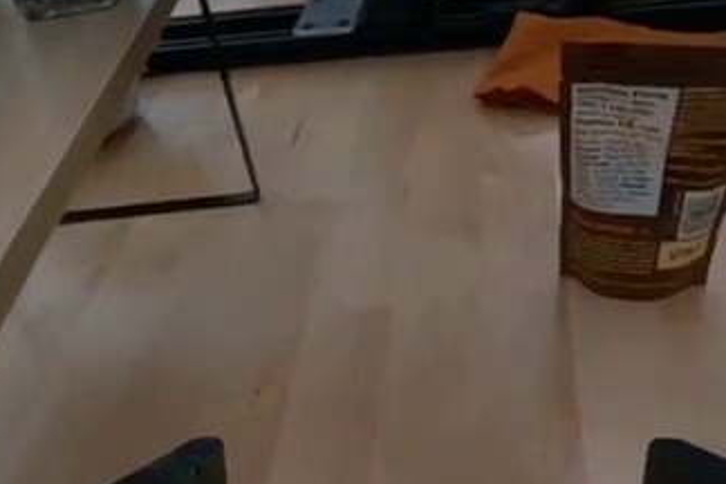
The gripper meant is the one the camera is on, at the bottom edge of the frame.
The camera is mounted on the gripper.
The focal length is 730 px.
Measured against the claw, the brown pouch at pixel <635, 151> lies right.
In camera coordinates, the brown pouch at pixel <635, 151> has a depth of 11.8 inches.
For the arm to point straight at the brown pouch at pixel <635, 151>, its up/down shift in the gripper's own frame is 1.2 inches up.
